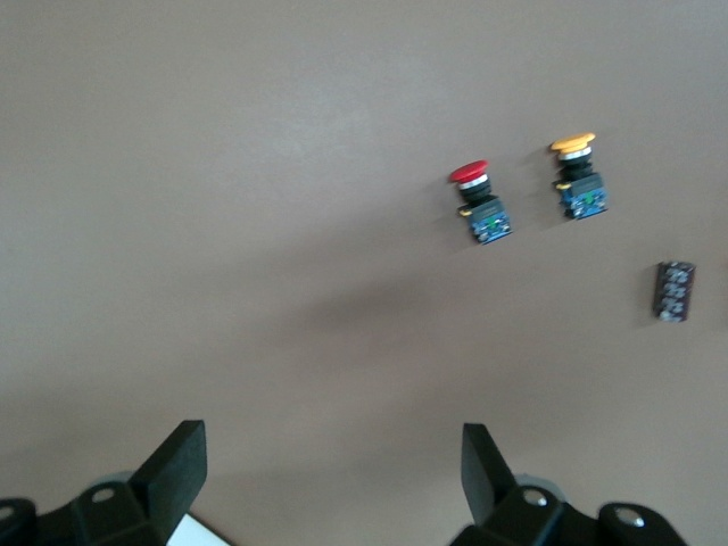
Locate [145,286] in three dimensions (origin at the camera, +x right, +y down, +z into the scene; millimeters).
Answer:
(-235, 12, 463)

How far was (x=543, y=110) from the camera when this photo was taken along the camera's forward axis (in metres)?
0.441

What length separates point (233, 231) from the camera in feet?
1.491

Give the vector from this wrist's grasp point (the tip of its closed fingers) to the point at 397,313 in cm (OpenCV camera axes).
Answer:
(4.4, -1.8, 31.7)

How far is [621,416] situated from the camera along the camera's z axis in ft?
1.709

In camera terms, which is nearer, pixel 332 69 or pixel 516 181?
pixel 332 69

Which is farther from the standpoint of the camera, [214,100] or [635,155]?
[635,155]

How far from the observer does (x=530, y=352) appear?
498 mm

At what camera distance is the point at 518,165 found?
45.1 centimetres

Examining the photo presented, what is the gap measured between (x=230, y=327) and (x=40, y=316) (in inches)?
7.93

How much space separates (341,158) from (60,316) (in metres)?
0.344

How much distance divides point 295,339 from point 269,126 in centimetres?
22.3

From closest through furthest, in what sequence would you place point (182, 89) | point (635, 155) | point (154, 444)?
point (182, 89)
point (635, 155)
point (154, 444)

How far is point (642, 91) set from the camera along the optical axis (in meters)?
0.440

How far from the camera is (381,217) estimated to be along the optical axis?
1.501 feet

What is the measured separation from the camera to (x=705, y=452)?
21.11 inches

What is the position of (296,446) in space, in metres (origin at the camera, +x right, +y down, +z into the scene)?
(-0.082, 0.200, 0.512)

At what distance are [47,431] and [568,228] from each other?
24.47 inches

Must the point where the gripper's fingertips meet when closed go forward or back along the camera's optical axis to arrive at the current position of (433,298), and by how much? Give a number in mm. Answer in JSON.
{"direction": "forward", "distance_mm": 315}

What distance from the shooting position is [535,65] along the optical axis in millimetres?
431

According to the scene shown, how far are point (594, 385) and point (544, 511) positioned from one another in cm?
47.5

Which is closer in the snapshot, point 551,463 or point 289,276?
point 289,276

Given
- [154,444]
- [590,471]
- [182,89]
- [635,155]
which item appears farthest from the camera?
[590,471]

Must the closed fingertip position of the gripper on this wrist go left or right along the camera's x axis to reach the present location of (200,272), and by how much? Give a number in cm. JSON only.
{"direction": "left", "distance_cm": 16.4}

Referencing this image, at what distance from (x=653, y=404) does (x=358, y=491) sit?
1.205 ft

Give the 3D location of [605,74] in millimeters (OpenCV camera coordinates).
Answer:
(238, -200, 435)

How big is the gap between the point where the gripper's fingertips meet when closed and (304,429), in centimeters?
36.9
